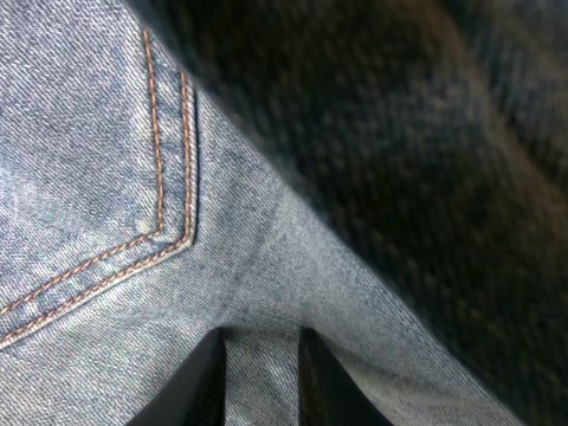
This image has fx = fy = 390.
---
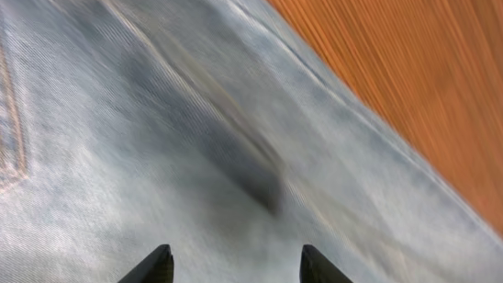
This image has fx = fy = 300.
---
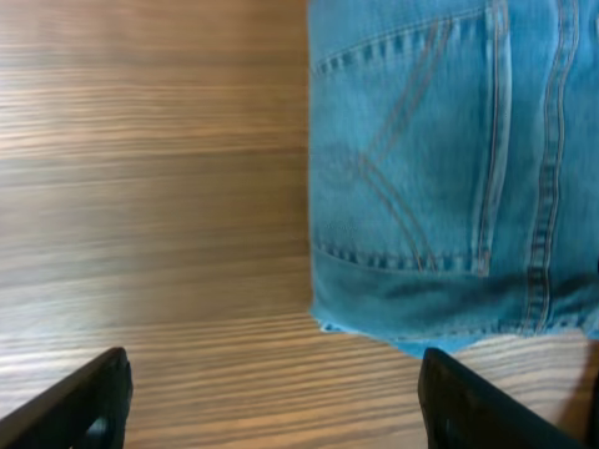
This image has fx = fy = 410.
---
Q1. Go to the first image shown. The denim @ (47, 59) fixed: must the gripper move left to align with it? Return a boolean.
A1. true

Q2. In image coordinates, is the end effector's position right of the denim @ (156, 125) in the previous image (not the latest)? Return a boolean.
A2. true

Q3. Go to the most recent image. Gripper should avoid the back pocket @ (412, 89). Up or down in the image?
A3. down

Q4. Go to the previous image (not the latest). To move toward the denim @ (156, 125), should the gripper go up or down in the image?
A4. up

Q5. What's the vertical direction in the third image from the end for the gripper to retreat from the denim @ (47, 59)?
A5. down

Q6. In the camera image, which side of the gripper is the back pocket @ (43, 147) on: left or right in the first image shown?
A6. left

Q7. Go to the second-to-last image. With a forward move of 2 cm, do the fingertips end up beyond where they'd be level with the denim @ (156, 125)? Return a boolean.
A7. false

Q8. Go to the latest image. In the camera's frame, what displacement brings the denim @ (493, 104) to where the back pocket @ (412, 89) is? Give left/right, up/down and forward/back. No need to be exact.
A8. left 5 cm / up 1 cm / back 0 cm

